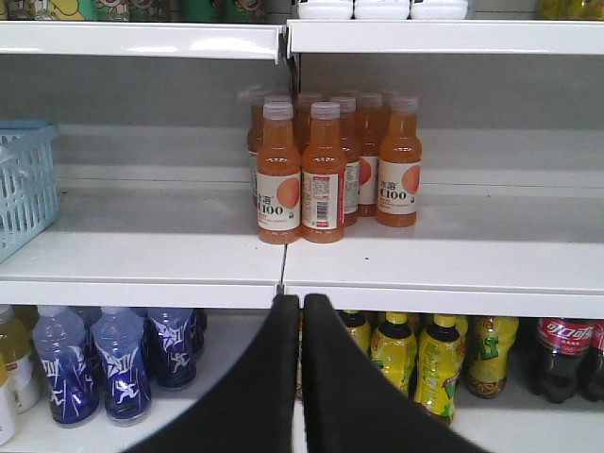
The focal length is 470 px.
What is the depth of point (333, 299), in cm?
57.4
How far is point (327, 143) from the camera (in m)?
0.636
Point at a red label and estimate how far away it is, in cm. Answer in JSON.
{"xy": [569, 339], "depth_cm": 73.3}
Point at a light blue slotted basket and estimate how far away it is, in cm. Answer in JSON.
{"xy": [28, 181], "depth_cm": 64.7}
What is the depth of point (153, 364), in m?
0.795
